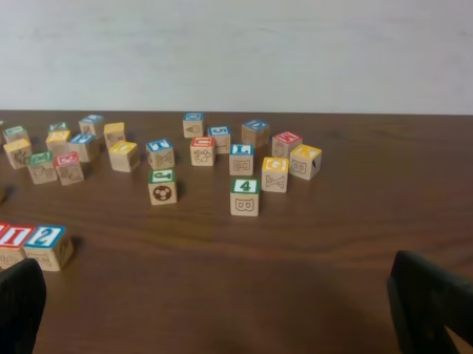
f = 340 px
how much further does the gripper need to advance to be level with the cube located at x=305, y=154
about 315 millimeters
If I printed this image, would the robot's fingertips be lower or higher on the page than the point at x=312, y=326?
higher
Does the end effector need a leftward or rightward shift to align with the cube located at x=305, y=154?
right
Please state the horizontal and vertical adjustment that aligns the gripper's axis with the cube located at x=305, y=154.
right 115 millimeters; down 93 millimeters
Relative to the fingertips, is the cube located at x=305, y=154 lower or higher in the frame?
higher
